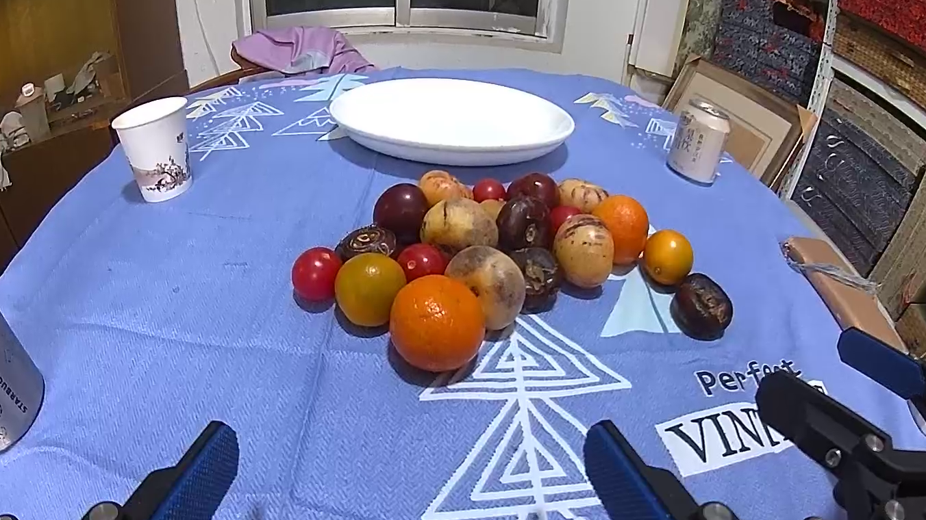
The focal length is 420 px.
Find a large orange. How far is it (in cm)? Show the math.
Position in the image: (438, 323)
Edge pixels: (437, 275), (437, 373)
Size in pixels = 373 − 275 = 98 px
Real size ≈ 4.5 cm
Depth = focal length × real size / size in pixels = 420 × 4.5 / 98 = 19.3 cm
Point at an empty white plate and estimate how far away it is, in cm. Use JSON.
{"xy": [451, 122], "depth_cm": 44.6}
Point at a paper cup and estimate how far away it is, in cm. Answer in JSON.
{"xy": [153, 149], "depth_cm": 29.6}
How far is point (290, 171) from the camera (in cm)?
36.2
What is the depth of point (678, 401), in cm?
18.7
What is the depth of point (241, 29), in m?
1.178
